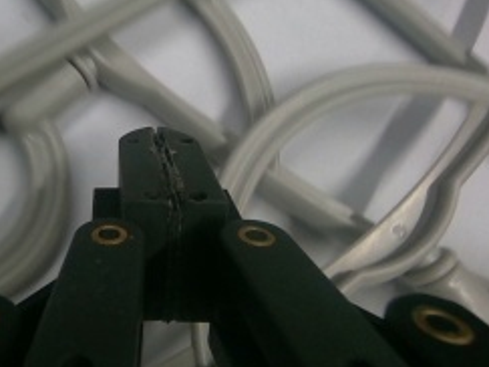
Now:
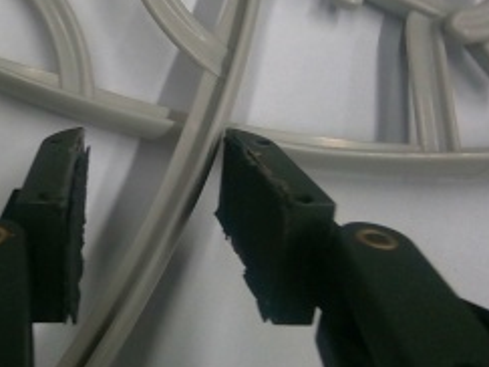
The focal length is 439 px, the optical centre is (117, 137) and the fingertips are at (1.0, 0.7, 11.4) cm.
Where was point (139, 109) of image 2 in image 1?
[310, 194]
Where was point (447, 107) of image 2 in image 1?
out of view
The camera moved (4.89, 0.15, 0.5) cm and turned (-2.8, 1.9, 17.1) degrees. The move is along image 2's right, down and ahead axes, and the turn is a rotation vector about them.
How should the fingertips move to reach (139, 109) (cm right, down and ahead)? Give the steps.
Match in image 1: (310, 194)
Lens distortion: small
Corrected for the turn = (310, 194) rotated by (2.8, -1.9, -17.1) degrees = (298, 116)
Shift in x = 298 − 139 = 159 px
Pixels from centre = 298 − 117 = 181 px
Depth = (focal length × move right − pixels from centre × move ahead) / shift = (439 × 4.89 − 181 × 0.5) / 159 = (2146.71 − 90.5) / 159 = 2056.21 / 159 = 12.9 cm
Right of the camera = (x − centre x) × depth / focal length = (139 − 117) × 12.9 / 439 = 0.6 cm
Down from the camera = (y − centre y) × depth / focal length = (109 − 137) × 12.9 / 439 = -0.8 cm
From the fingertips = (right, down, depth) − fingertips = (0.6, -0.8, 12.9) − (1.0, 0.7, 11.4) = (-0.4, -1.5, 1.5) cm
Between the fingers? no
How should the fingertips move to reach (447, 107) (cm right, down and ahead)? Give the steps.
Match in image 1: out of view, so can't triangulate
Depth ≈ 12.7 cm
Right of the camera ≈ 9.7 cm
Down from the camera ≈ -0.9 cm
From the fingertips = (right, down, depth) − fingertips = (9.7, -0.9, 12.7) − (1.0, 0.7, 11.4) = (8.7, -1.6, 1.3) cm
Between the fingers? no
